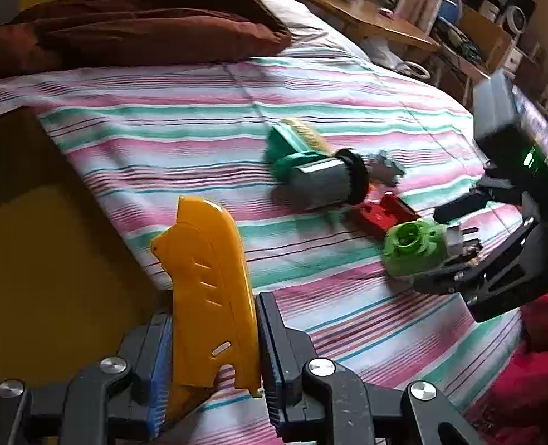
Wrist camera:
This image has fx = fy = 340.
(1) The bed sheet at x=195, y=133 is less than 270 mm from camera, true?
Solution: no
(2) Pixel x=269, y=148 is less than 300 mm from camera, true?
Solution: no
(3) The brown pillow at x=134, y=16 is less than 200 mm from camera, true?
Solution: no
